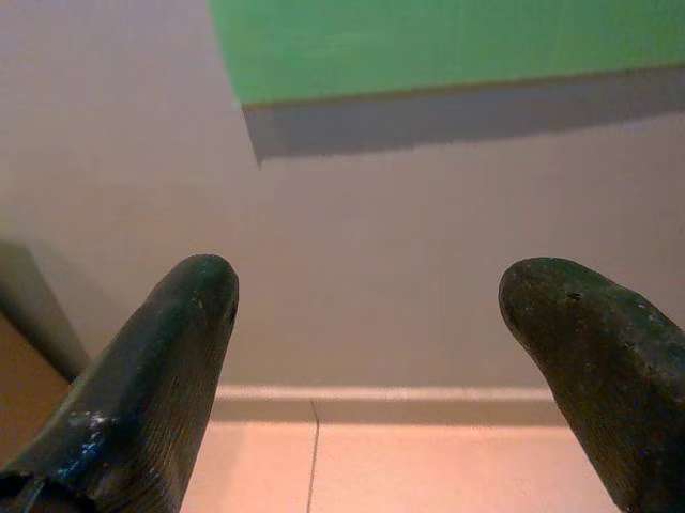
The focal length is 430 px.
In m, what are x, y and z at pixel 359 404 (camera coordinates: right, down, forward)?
(0.030, 0.281, 0.791)

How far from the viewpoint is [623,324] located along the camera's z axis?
0.068 meters

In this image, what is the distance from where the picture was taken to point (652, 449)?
0.062 m

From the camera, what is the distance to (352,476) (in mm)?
764

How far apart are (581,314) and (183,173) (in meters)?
0.488

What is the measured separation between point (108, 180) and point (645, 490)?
56.7cm

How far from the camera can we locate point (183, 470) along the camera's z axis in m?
0.070

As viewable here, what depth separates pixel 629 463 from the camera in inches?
2.61

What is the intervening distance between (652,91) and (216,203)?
462mm

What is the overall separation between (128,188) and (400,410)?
0.592 meters

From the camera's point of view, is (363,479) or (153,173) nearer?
(153,173)

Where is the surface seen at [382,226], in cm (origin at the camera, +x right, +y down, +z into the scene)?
(4.8, -3.1, 52.1)

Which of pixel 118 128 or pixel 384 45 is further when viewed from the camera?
pixel 118 128

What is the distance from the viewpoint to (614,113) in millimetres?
409

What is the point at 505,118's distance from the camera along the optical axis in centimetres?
42.1

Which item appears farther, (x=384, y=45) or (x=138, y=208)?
(x=138, y=208)

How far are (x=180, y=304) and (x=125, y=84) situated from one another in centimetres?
43.9

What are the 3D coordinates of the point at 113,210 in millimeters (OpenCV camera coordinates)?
(-289, -52, 543)

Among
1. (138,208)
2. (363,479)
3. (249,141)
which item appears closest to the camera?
(249,141)

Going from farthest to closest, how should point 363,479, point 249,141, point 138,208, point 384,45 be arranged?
point 363,479
point 138,208
point 249,141
point 384,45

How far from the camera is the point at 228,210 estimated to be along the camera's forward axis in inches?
20.67

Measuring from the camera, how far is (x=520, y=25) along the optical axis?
1.167ft

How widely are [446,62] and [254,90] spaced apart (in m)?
0.179
